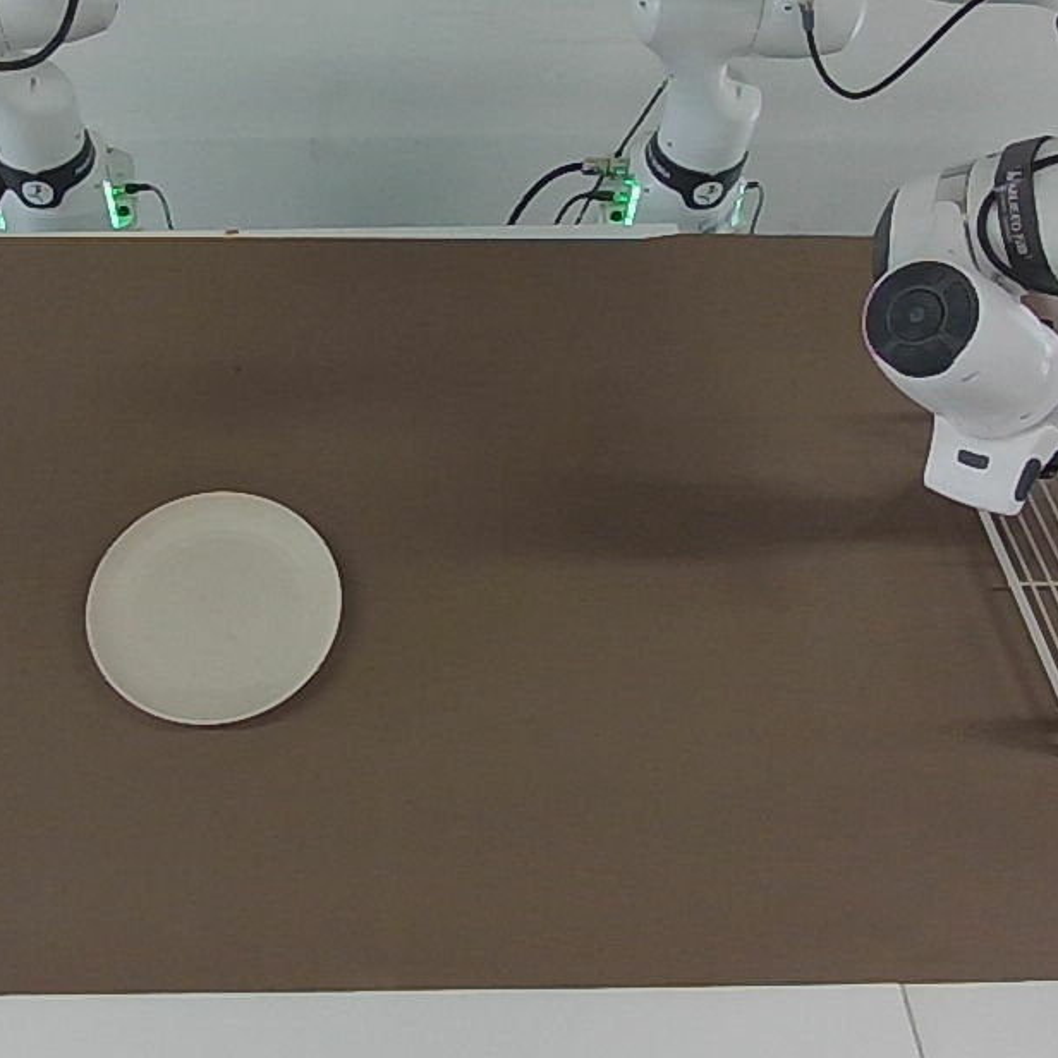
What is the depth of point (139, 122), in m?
1.853
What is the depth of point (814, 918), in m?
0.818
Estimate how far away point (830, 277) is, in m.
1.215
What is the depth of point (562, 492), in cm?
104.6
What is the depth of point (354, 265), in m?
1.221
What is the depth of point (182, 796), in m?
0.867
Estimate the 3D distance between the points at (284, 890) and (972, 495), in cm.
58.8
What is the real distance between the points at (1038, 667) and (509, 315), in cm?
60.8
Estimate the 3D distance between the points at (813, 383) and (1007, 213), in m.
0.487
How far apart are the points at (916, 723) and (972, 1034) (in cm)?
23.7
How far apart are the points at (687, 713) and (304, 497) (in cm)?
40.5
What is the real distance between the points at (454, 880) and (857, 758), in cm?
36.1
